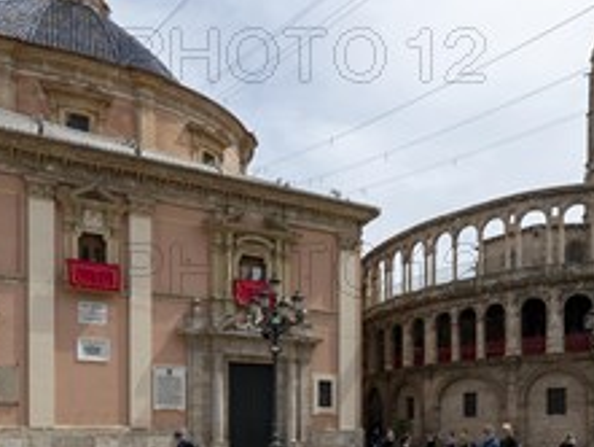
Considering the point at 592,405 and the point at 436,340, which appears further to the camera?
the point at 436,340

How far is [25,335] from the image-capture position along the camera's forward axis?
2062cm

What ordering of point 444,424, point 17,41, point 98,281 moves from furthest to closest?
point 444,424 → point 17,41 → point 98,281

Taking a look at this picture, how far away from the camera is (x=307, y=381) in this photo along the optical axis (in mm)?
23981

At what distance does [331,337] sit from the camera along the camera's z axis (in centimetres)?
2486

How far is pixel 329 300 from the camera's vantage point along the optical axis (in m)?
25.2

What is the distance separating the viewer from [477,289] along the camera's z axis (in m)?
31.3

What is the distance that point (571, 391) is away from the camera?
27647mm

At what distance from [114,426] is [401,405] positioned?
18086 mm

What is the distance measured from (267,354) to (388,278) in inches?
681

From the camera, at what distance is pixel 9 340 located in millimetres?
20456

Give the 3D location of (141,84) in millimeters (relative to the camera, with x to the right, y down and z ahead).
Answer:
(-5545, -4823, 27302)

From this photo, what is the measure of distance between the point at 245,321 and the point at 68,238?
6.06 m

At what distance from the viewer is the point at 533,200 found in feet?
103

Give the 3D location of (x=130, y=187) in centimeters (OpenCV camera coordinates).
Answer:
(-514, -94, 2289)

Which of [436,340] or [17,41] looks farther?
[436,340]

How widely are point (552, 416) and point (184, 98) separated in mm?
20266

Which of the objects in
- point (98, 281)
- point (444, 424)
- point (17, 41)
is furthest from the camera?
point (444, 424)

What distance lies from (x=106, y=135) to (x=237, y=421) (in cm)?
1124

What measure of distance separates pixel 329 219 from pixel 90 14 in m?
13.5

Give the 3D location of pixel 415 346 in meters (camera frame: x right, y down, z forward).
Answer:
(6.37, 6.57, 34.93)

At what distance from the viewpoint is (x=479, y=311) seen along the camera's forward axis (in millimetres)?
31084

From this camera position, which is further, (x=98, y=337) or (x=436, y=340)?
(x=436, y=340)
